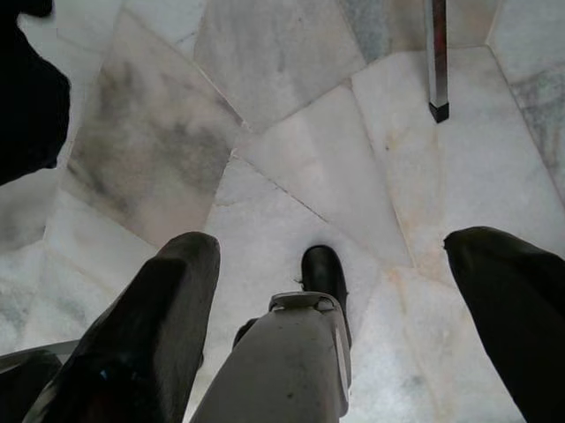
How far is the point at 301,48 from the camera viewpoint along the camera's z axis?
2.079 ft

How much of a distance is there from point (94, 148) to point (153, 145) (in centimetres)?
12.3

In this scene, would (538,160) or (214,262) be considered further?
(538,160)

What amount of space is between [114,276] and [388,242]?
20.82 inches

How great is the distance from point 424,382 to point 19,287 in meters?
0.812

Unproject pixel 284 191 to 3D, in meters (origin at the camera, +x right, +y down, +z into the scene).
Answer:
(0.003, -0.027, 0.646)

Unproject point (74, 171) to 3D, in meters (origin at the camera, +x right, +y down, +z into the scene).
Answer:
(-0.415, -0.070, 0.703)

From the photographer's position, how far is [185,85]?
0.667 metres

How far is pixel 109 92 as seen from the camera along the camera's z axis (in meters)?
0.689

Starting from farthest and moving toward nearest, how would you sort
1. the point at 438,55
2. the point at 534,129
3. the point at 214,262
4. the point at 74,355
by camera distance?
the point at 534,129 > the point at 438,55 > the point at 214,262 > the point at 74,355

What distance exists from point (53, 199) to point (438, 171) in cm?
73.8

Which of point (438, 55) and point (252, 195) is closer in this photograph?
point (438, 55)

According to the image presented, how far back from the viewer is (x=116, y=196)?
692 millimetres

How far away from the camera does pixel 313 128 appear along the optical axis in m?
0.636

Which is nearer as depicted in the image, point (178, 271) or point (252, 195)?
point (178, 271)

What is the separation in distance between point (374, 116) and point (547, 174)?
301 millimetres

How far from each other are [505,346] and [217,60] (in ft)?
2.210

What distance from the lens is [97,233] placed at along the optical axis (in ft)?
2.297

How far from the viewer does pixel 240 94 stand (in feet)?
2.139

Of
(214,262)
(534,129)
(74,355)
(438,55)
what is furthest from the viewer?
(534,129)

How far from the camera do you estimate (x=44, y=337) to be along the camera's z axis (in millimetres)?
725

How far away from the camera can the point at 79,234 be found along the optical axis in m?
0.706

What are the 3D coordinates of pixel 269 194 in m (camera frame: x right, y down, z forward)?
(-0.025, -0.022, 0.650)
